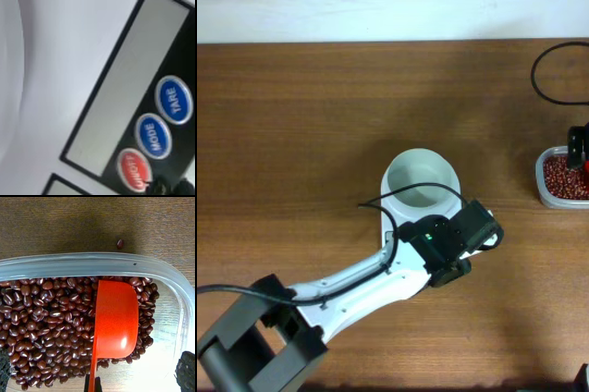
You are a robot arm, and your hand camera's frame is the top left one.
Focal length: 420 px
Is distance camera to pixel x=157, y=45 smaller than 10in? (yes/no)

yes

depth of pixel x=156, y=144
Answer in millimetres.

Around 136mm.

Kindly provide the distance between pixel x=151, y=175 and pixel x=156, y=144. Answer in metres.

About 0.011m, straight-line.

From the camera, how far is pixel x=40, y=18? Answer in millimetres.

141mm, roughly.

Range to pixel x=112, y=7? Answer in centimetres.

I'd say 12.9cm.

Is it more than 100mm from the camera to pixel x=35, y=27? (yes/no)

yes

